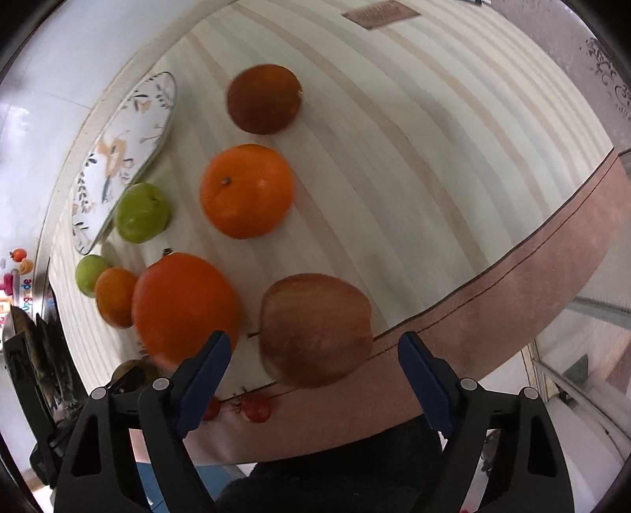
<question>How much distance separates the camera from the spot at x=183, y=246 in centimeters? A rough figure will do.</question>
<answer>19 centimeters</answer>
<question>Compute the depth difference, the spot at x=200, y=141 minus the spot at x=425, y=154. [centimeters] A rough figure will do.</question>
<answer>5 centimeters</answer>
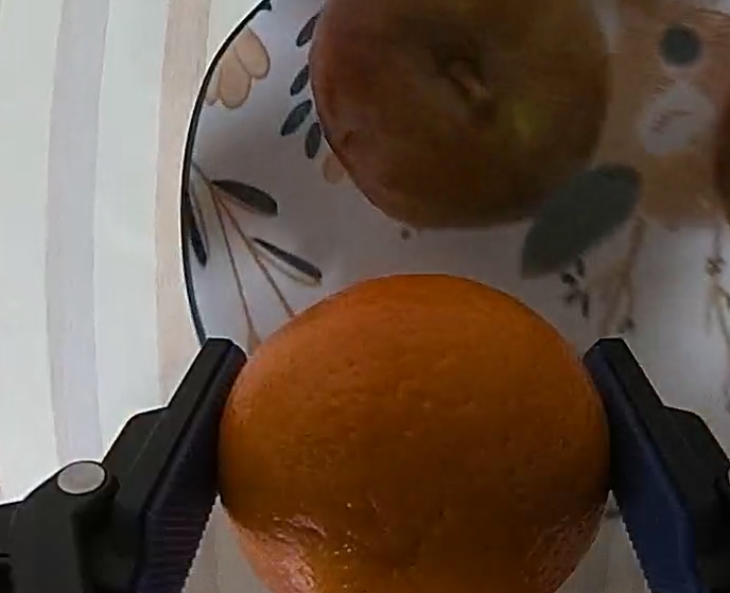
<question>How much distance separates the camera from the spot at x=524, y=560 in centimeters? A rough figure will do.</question>
<answer>9 centimeters</answer>
<question>Compute the depth difference, the spot at x=115, y=177 minus the spot at x=429, y=312. [centimeters] A rough figure will do.</question>
<answer>9 centimeters</answer>
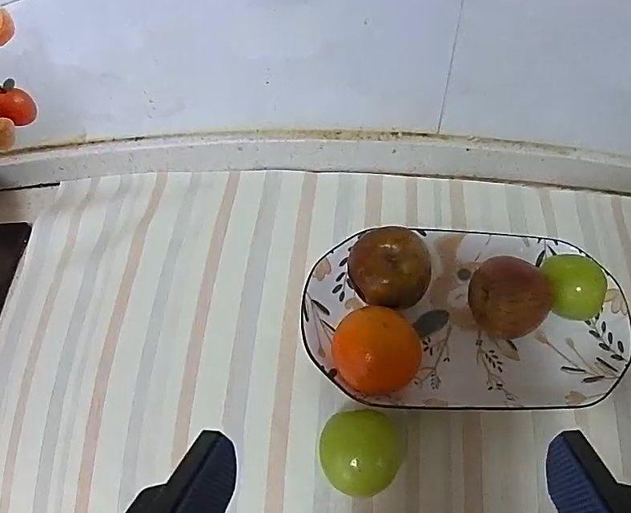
<question>How much distance separates the camera from the spot at x=466, y=357 in centimeters? A rough figure will do.</question>
<answer>37 centimeters</answer>
<question>Compute the depth difference, the spot at x=592, y=207 minus the spot at x=579, y=268. [centimeters] A rough figure will do.</question>
<answer>10 centimeters</answer>
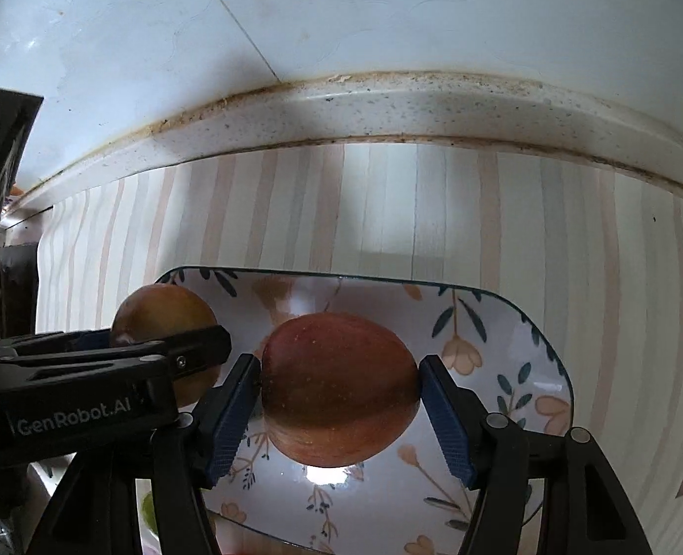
<question>How much distance separates the camera from the spot at x=338, y=51 in centimeters? A rough figure will do.</question>
<answer>12 centimeters</answer>
<question>Compute the depth difference, the spot at x=487, y=164 minus the spot at x=122, y=363. [centimeters] A rough figure will do.</question>
<answer>9 centimeters</answer>
